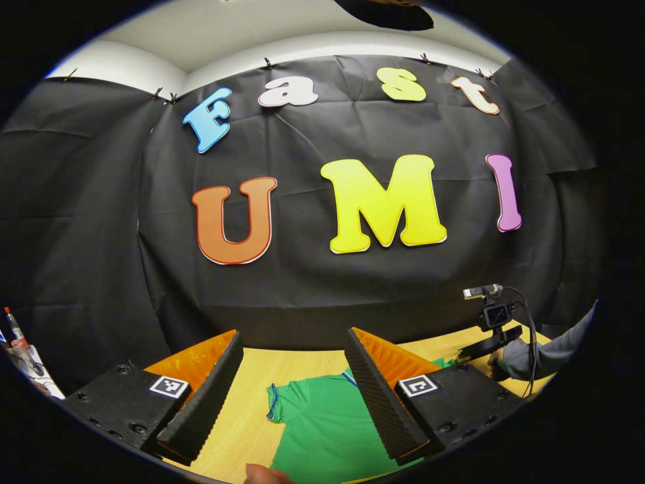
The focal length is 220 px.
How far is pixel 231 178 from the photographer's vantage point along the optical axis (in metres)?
0.632

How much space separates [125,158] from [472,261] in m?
1.306

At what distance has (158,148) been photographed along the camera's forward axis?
0.637 meters

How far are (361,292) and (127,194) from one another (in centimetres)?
90.6

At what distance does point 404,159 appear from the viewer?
0.572 metres

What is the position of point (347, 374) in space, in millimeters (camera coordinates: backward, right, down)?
(-438, 72, 368)

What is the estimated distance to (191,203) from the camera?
24.82 inches

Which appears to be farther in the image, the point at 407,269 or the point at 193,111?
the point at 193,111

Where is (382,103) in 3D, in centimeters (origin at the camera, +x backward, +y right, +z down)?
(-60.7, 23.8, -56.8)

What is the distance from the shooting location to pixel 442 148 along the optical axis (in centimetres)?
54.6

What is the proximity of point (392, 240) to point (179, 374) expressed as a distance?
0.561 m

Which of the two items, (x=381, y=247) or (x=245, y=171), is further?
(x=245, y=171)

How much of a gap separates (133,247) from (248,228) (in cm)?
45.4

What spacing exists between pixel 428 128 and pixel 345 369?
85.1 cm

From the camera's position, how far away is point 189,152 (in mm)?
651

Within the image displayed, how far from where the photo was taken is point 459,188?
21.08 inches

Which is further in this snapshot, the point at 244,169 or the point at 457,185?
the point at 244,169

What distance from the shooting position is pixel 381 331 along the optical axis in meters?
0.560

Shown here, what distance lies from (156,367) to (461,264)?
0.680 meters

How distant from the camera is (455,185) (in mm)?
539

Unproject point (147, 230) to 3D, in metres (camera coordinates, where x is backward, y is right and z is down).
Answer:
(-0.578, -0.617, -0.052)
